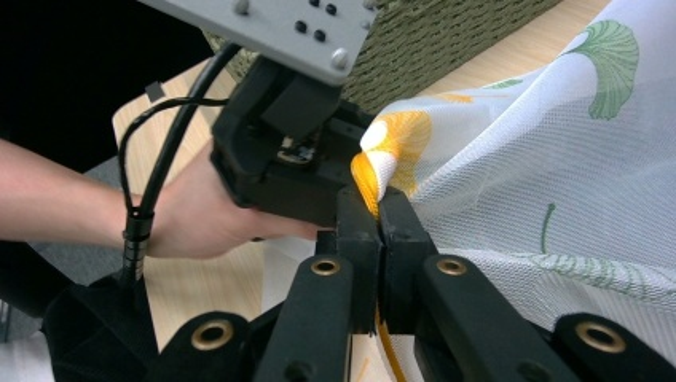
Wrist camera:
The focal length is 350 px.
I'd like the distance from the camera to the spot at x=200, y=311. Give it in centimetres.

26.4

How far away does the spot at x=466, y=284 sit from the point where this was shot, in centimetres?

6.7

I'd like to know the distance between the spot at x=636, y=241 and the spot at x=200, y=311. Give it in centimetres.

29.2

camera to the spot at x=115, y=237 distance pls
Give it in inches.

9.0

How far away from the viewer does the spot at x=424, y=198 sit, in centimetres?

17.0

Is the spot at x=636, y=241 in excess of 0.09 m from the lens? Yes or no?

Yes.

